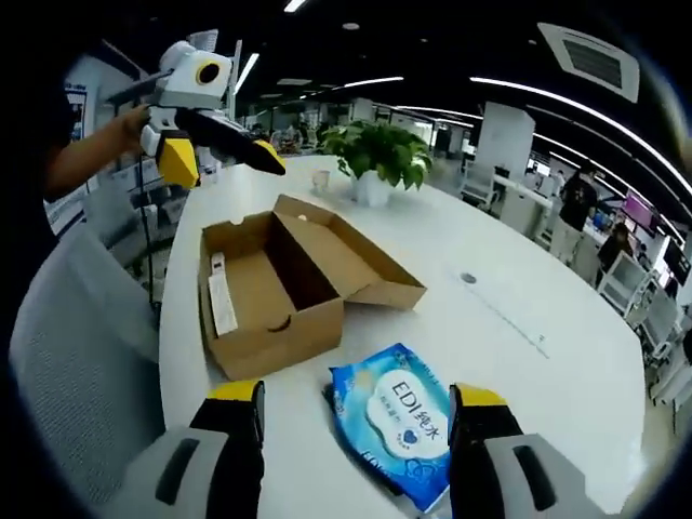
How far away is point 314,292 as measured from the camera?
0.315 metres

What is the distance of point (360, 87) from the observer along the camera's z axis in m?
4.680

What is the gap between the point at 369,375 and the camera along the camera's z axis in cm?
23.5

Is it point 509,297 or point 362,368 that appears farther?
point 509,297

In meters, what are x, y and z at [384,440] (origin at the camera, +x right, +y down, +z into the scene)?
(0.027, 0.156, 0.179)

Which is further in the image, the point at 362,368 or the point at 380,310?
the point at 380,310

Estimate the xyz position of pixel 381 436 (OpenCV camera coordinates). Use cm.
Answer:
(2.4, 15.4, 18.4)

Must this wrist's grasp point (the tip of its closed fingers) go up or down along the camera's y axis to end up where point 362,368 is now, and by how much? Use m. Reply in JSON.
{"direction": "down", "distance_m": 0.043}

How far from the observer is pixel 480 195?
8.944 ft

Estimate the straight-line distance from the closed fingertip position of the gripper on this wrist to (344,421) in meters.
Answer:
0.115

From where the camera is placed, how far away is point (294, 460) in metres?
0.175

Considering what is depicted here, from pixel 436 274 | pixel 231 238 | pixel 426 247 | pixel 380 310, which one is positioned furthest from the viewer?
pixel 426 247

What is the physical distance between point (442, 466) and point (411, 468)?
33 mm

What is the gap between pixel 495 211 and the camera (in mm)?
2782

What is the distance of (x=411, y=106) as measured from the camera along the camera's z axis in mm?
4709

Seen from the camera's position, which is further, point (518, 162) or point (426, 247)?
point (518, 162)

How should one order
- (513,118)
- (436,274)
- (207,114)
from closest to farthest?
(207,114), (436,274), (513,118)

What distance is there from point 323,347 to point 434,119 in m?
6.679

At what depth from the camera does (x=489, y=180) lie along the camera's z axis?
2581 millimetres

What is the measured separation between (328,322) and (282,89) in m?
6.672

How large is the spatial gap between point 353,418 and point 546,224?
10.420ft

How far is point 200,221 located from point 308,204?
0.394m

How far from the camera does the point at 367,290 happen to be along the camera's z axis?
251mm

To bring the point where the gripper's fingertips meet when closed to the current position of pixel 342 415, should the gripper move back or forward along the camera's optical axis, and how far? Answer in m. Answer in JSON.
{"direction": "forward", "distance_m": 0.075}

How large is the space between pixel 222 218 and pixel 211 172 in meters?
0.593

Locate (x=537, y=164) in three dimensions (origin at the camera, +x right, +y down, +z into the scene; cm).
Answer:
(426.1, -267.3, 360.4)

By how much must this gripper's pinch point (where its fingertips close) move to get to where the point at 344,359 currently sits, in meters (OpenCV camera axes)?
(-0.027, 0.051, 0.161)
